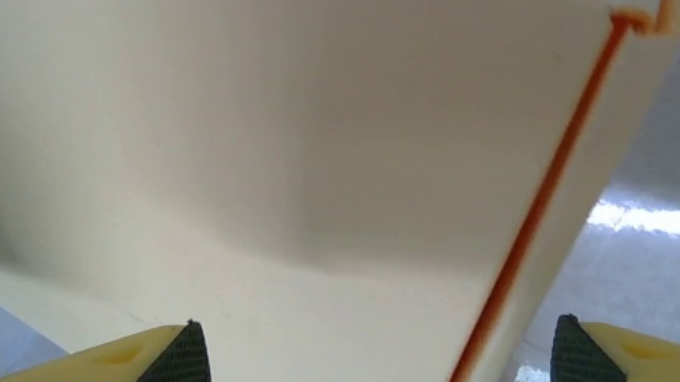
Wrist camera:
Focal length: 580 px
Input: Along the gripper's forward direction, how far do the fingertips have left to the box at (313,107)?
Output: 2.2 centimetres.
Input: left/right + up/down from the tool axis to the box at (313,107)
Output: Left 1.1 centimetres / up 3.4 centimetres.
